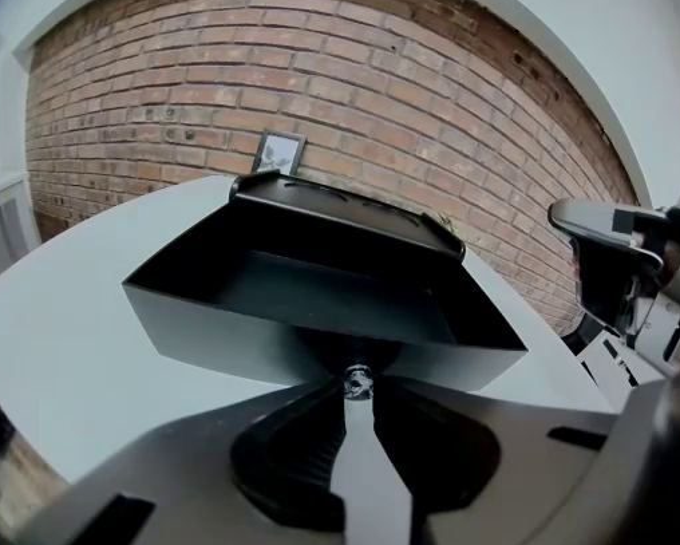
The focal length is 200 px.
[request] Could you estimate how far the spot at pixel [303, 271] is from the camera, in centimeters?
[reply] 19.6 centimeters
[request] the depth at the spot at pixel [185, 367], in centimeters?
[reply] 10.3 centimeters
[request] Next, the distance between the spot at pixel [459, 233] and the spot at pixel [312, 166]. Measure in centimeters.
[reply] 47.9 centimeters
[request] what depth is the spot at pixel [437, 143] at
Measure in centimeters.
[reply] 44.1 centimeters
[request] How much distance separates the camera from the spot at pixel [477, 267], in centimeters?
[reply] 43.3 centimeters
